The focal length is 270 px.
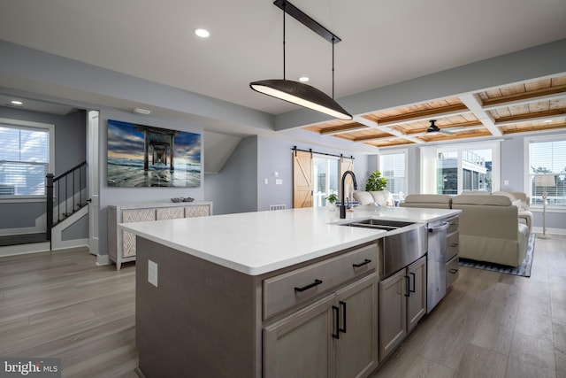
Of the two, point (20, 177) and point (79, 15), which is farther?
point (20, 177)

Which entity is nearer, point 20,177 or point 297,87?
point 297,87

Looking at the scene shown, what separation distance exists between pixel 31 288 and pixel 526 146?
987cm

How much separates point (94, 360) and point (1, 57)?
3.12 meters

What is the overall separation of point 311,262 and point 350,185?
25.9 feet

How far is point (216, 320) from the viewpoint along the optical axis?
1093 mm

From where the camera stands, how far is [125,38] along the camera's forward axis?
274 centimetres

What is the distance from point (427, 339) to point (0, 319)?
138 inches

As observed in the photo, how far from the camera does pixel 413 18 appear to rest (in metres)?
2.44

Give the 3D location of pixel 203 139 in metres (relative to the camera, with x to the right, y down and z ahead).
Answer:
(-1.60, -1.00, 5.50)

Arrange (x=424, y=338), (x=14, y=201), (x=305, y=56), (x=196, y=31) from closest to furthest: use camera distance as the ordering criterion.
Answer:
(x=424, y=338), (x=196, y=31), (x=305, y=56), (x=14, y=201)

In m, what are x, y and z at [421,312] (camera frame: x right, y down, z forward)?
(1.07, 0.96, 2.11)

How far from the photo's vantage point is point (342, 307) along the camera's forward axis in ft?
4.23

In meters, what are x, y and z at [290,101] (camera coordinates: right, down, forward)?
(0.06, -0.72, 2.24)

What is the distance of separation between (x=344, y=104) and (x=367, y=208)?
234 centimetres

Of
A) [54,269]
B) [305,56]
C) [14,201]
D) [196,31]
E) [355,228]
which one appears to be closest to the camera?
[355,228]

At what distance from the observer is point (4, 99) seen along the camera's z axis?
4.58m

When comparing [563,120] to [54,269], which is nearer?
[54,269]

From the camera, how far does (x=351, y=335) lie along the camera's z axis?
1359mm

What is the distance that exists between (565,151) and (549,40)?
529 cm

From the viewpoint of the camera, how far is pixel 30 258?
4250 millimetres

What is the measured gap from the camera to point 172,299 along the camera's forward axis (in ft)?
4.51

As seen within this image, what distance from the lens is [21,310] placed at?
8.20ft
